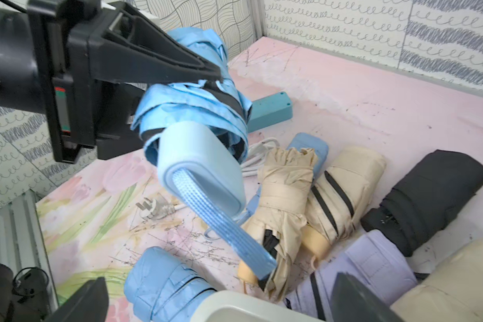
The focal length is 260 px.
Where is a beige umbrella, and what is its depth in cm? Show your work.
Position in the image: (276, 223)
Edge pixels: (254, 213), (302, 227)
Apparent size = sqrt((302 - 254)^2 + (227 - 213)^2) = 50 px
Physical size ≈ 5.9 cm
Depth = focal length * physical size / apparent size = 260 * 5.9 / 50 = 30.7 cm
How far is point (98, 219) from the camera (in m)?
0.481
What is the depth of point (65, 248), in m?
0.457
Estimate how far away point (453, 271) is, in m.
0.254
